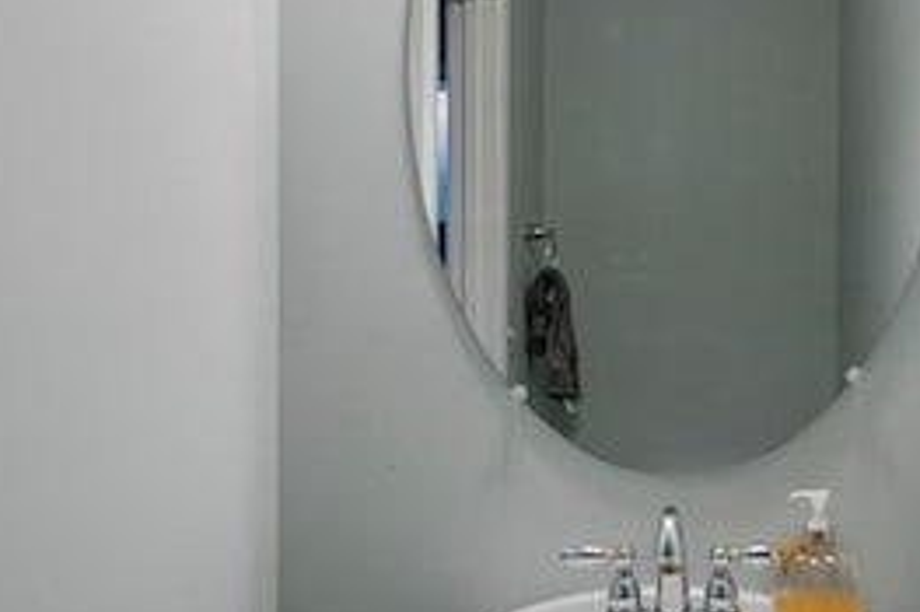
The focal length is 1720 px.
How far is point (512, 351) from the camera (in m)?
1.731
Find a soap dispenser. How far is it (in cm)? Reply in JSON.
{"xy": [816, 585], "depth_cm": 159.6}
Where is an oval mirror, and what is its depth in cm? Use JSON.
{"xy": [680, 75], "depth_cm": 174.2}
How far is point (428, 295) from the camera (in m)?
1.745
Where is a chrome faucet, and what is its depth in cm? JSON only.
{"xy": [669, 589], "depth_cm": 164.2}
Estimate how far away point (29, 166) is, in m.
1.275
